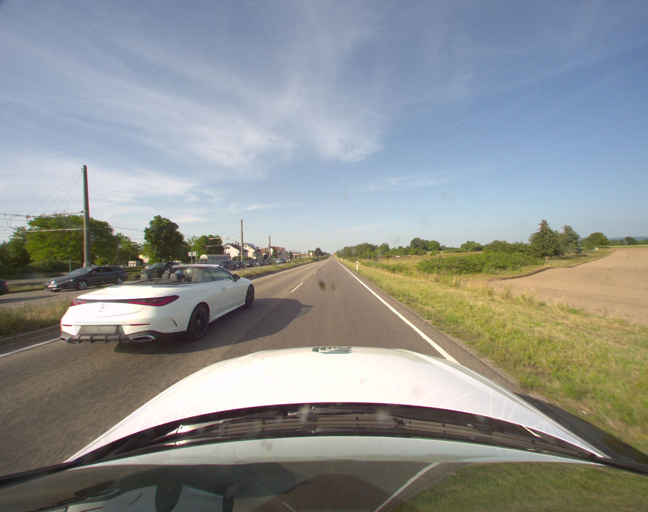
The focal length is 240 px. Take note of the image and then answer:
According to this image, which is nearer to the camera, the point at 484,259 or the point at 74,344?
the point at 74,344

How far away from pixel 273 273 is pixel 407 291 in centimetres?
1536

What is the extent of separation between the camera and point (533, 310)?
766cm

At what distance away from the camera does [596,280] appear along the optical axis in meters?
19.2

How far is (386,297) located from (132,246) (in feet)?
189

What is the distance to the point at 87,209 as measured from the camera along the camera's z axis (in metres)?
24.8

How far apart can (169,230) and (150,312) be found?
3098 cm

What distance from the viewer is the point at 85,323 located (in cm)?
277

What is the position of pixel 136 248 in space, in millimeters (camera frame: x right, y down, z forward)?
(-37686, -1086, 47586)

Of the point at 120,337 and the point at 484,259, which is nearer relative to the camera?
the point at 120,337

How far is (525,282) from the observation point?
20323 mm

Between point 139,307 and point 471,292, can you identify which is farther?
point 471,292

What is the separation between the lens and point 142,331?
10.5 feet

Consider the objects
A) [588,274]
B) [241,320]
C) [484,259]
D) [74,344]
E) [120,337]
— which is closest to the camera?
[74,344]

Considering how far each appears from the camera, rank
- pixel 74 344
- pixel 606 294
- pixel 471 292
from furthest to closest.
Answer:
pixel 606 294 → pixel 471 292 → pixel 74 344

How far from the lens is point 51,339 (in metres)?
2.57

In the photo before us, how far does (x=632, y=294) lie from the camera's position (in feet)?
40.0

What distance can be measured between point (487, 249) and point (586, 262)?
28201 mm

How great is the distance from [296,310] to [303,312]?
1.17ft

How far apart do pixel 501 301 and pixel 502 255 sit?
3414cm

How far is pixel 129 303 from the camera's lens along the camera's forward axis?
3.24 meters

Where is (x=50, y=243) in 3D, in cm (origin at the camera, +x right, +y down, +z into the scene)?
(-4315, -167, 3768)

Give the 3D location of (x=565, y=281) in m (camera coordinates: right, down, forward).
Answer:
(19.11, 2.15, 19.54)
